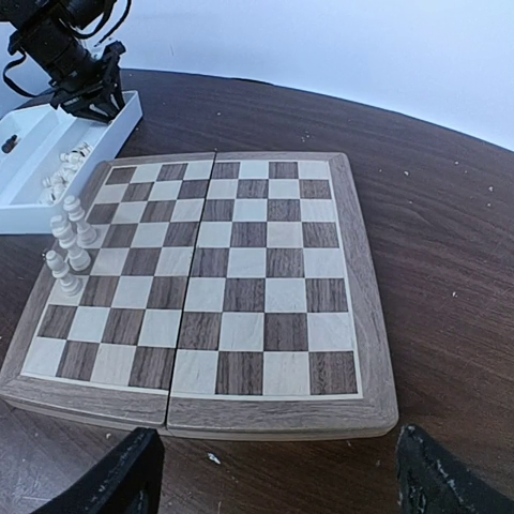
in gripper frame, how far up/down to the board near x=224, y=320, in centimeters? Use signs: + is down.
5.5
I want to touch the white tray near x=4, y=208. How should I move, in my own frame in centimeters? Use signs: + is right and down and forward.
[-28.9, -0.5, 24.7]
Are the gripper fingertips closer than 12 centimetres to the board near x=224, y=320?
no
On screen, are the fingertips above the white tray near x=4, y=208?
no
